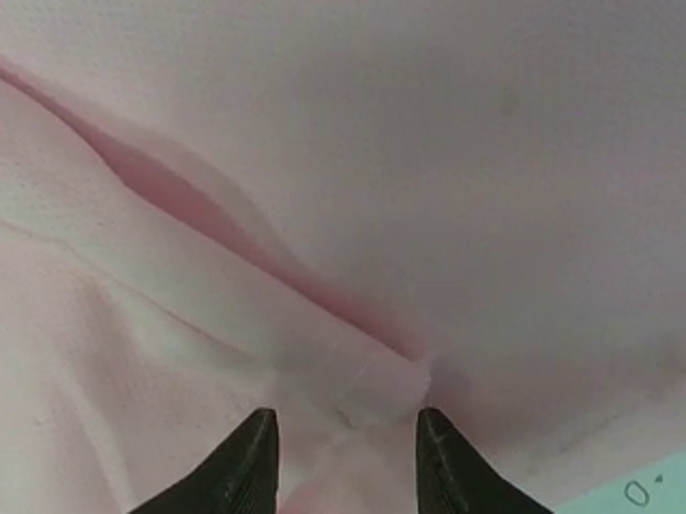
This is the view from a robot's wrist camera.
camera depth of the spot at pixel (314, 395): 16 centimeters
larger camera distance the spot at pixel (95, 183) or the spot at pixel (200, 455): The spot at pixel (200, 455)
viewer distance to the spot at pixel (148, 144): 13 centimeters
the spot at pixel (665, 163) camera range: 12 centimeters
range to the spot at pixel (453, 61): 12 centimeters
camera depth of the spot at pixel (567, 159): 12 centimeters
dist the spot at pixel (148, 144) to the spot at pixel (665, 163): 8 centimeters
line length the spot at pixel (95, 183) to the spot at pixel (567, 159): 7 centimeters
